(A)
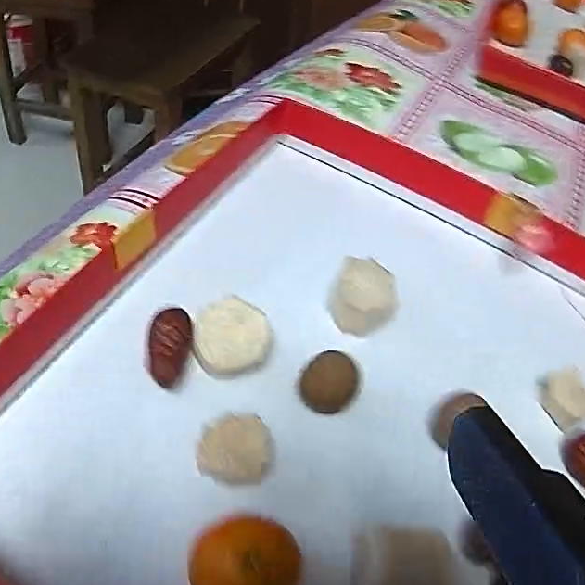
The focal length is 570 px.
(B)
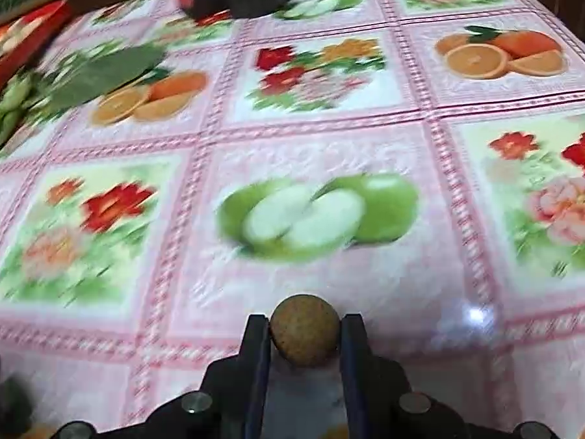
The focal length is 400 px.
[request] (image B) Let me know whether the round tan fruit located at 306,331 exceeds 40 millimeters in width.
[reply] No.
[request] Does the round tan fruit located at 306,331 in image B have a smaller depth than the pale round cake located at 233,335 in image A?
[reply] Yes.
